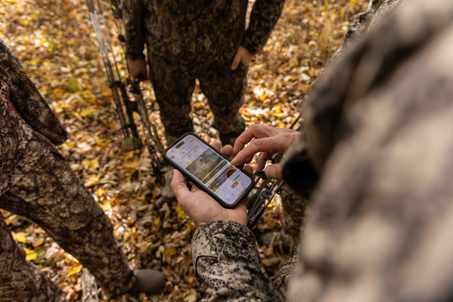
Question: Distance, the black phone case seen at (199, 183) to the smartphone seen at (209, 169), in centimeters? Roughly is fine. Use a full sentence.
Answer: A string stretched from the black phone case seen at (199, 183) to the smartphone seen at (209, 169) would measure 3 centimetres.

Question: How long is the smartphone seen at (209, 169) in actual size, in centimeters? Roughly is fine. Use a full sentence.
Answer: Tip to tip, the smartphone seen at (209, 169) measures about 14 centimetres.

Question: Does the smartphone seen at (209, 169) fit in 20 centimetres of space side to side? (Y/N)
Answer: Y

Question: depth of the black phone case seen at (199, 183)
Measure in centimeters. Roughly is fine. Use a full sentence.
Answer: The depth of the black phone case seen at (199, 183) is 44 centimetres.

Question: How far is the smartphone seen at (209, 169) from where the picture was taken, in centimeters? Roughly is fine. Use a full sentence.
Answer: The smartphone seen at (209, 169) is at a depth of 47 centimetres.

